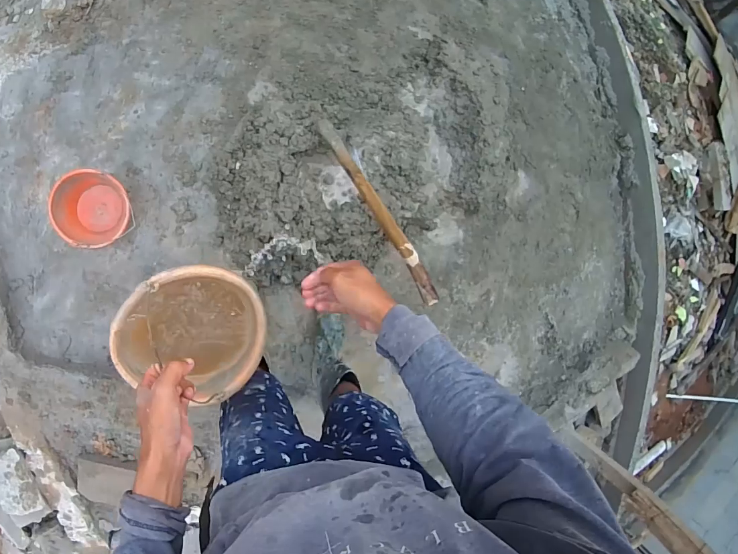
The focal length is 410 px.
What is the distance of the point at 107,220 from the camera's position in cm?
114.4

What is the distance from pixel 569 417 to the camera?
1.577m

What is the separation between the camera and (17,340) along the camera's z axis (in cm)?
100.3

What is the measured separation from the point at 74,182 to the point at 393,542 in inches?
50.54

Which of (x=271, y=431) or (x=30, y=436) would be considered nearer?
(x=271, y=431)

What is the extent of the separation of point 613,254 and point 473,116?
48.18 inches

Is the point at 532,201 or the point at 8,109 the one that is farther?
the point at 532,201

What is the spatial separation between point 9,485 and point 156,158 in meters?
1.434

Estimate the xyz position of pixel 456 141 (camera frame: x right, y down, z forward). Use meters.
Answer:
(0.336, -0.487, 1.422)

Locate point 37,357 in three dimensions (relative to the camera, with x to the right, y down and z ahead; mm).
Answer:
(-1121, 257, 1057)

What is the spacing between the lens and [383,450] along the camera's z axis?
647 millimetres

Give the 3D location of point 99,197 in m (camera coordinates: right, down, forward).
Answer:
(-0.852, -0.288, 1.117)

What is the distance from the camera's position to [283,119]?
1209 mm

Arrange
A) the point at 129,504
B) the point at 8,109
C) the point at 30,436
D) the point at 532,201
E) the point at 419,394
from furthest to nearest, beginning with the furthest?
1. the point at 532,201
2. the point at 30,436
3. the point at 8,109
4. the point at 419,394
5. the point at 129,504

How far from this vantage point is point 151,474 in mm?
348

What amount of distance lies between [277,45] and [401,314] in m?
1.176

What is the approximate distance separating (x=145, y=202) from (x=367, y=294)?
1000 millimetres

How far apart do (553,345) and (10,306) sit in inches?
90.89

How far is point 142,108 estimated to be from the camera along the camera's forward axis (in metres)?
1.119

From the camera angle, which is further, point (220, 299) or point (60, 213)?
point (60, 213)

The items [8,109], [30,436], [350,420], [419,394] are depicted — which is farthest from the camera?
[30,436]

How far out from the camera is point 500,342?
1.721m

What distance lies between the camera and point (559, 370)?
6.166 feet
